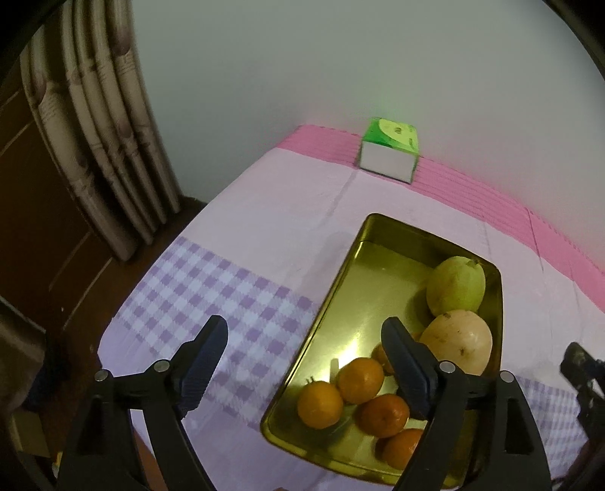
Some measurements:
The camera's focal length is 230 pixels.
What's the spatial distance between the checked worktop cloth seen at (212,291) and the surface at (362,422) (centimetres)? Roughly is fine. Around 19 cm.
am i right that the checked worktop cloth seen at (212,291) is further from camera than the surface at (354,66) No.
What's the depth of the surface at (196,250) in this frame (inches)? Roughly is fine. Around 10 in.
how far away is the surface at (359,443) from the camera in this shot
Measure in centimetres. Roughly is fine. Around 15 cm.
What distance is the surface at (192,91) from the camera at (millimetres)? Around 514 mm.
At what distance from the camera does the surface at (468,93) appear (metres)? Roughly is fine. Around 0.26 m.
